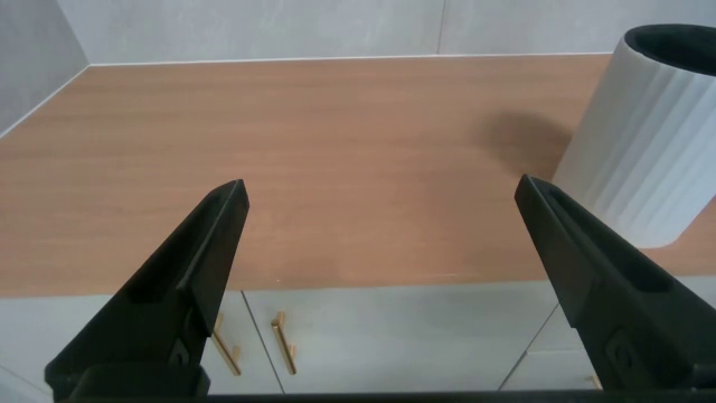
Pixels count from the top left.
Is the surface at (464, 152) more in the foreground than the surface at (583, 176)? -> No
Is the surface at (491, 157) more in the foreground than the surface at (564, 39)? -> Yes
Is the surface at (614, 45) more in the foreground than the surface at (44, 66)? -> No
How far is the surface at (44, 66) from the surface at (464, 152)? -> 79.2 centimetres
How far away from the viewer does the surface at (622, 199) sit? -> 38.5 centimetres
